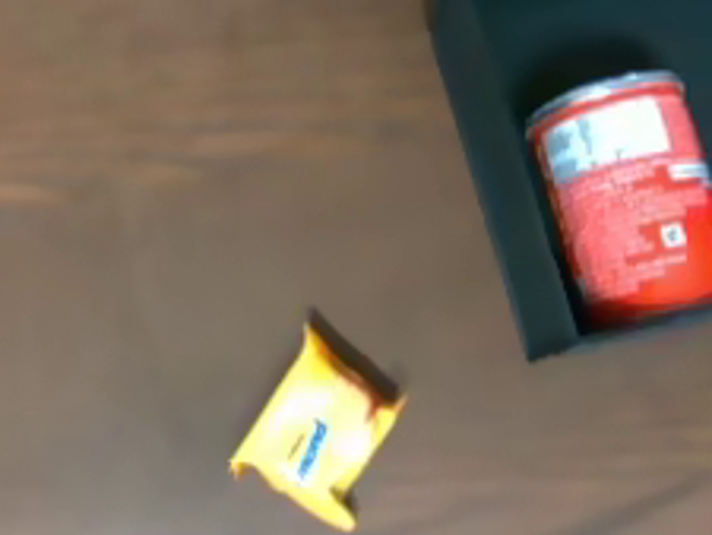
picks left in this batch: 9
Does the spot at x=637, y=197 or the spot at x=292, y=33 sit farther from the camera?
spot at x=292, y=33
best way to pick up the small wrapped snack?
Pinch it gently across the middle so the contents don't get crushed.
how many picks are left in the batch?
9 picks
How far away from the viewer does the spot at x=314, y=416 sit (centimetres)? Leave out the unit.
47.8
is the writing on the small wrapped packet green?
no, it's blue
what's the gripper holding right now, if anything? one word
nothing
